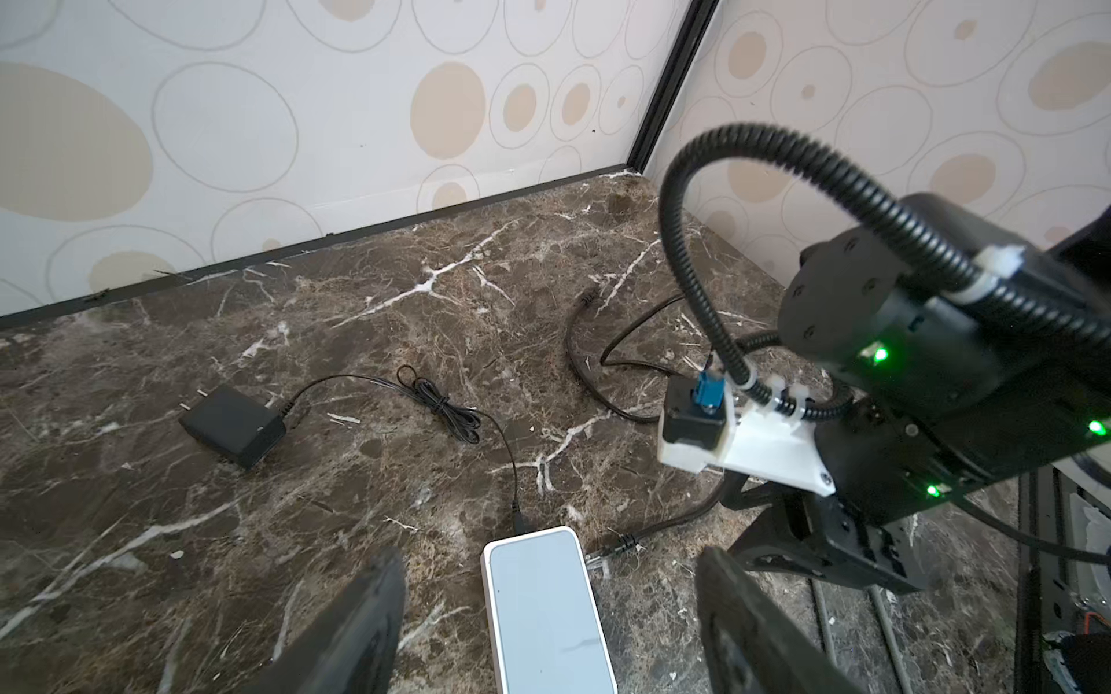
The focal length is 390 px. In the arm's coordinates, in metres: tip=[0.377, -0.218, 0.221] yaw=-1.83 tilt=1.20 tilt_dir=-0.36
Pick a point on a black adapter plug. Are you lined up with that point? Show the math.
Black adapter plug: pixel (229, 423)
Spot straight below the gripper: (465, 661)
Error right in the picture ≈ -0.181 m
Error up in the picture ≈ 0.120 m
Picture right, in the arm's axes = (cos(yaw), sin(yaw)) = (cos(-1.83), sin(-1.83)) = (-0.256, -0.967)
Picture up, in the arm's axes = (-sin(yaw), cos(yaw)) = (0.967, -0.256)
Move = error right · picture right + error up · picture up = -0.181 · (-0.256, -0.967) + 0.120 · (0.967, -0.256) = (0.162, 0.144) m
Target = tip + move = (0.377, -0.218) + (0.162, 0.144) = (0.539, -0.074) m
Distance to move = √(0.162² + 0.144²) = 0.217 m
Lined up (within 0.02 m)? 0.217 ≥ 0.02, so no
